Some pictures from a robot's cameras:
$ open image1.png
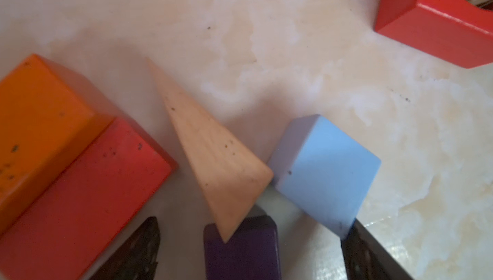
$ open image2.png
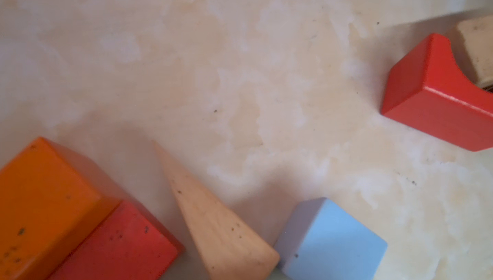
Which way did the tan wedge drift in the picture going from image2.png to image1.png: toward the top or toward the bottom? toward the top
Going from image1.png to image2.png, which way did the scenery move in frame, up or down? down
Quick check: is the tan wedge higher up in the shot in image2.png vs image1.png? no
